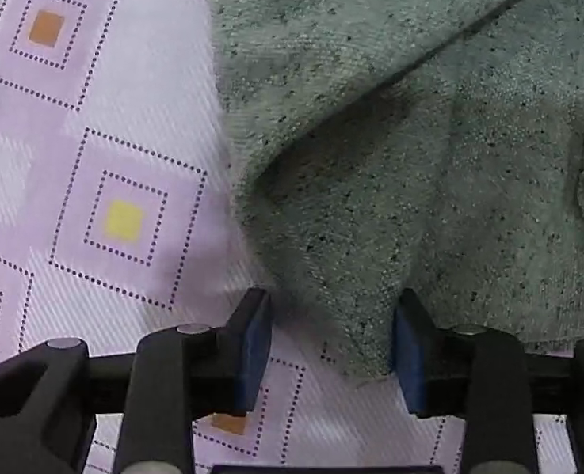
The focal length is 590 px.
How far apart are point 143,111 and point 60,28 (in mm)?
35

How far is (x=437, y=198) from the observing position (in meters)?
0.146

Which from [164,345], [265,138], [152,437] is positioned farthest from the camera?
[265,138]

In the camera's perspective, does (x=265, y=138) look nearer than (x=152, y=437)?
No

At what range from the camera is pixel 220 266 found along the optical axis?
0.156 meters

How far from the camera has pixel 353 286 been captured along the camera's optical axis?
0.142m

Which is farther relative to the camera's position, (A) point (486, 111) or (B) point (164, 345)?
(A) point (486, 111)

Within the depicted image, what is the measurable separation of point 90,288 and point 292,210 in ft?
0.196

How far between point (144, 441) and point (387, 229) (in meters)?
0.088

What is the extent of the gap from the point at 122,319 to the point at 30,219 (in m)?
0.037

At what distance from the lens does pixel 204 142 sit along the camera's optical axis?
0.155 m

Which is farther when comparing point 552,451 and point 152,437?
point 552,451

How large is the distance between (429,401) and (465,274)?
0.175 feet

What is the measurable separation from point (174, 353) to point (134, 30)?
0.318ft

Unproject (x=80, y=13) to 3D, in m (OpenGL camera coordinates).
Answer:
(-0.060, 0.061, -0.149)

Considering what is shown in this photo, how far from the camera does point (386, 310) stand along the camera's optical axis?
0.142 metres

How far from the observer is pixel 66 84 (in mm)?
150

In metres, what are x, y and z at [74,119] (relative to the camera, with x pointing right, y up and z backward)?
(-0.060, 0.030, -0.151)

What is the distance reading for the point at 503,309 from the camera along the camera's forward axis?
14.6 centimetres

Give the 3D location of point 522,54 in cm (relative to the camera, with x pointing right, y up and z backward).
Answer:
(6.3, 4.9, -14.7)

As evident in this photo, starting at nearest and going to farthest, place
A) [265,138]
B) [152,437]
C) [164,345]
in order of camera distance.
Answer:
1. [152,437]
2. [164,345]
3. [265,138]

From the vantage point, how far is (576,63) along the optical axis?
0.148m

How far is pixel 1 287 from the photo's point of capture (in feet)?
0.499
